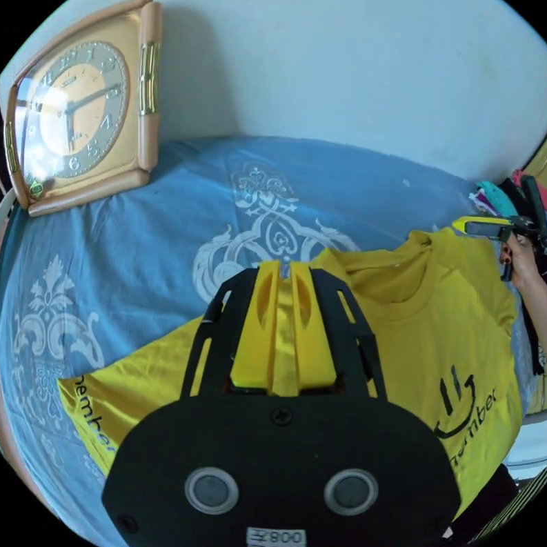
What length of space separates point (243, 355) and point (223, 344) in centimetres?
1.0

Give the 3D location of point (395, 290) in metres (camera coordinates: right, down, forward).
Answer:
(0.180, 0.025, 0.250)

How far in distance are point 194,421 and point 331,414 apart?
0.041 meters

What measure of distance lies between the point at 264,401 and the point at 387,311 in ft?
0.816

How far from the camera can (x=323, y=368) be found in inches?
2.56

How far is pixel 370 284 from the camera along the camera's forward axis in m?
0.245

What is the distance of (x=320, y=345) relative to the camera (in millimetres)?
73

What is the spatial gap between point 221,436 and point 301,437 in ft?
0.073

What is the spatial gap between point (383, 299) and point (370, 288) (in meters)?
0.027

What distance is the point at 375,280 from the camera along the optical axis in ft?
0.813

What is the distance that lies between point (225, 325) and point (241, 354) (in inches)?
0.61

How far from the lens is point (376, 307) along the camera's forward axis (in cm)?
23.9

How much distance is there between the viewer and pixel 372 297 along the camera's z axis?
24.2 centimetres

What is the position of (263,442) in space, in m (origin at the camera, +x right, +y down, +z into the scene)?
(-0.003, 0.046, 0.041)

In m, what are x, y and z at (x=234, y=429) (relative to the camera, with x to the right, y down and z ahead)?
(-0.012, 0.044, 0.044)

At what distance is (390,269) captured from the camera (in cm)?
25.7

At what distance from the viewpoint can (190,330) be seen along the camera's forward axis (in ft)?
0.620

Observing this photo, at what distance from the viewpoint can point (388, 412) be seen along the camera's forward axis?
4.4cm
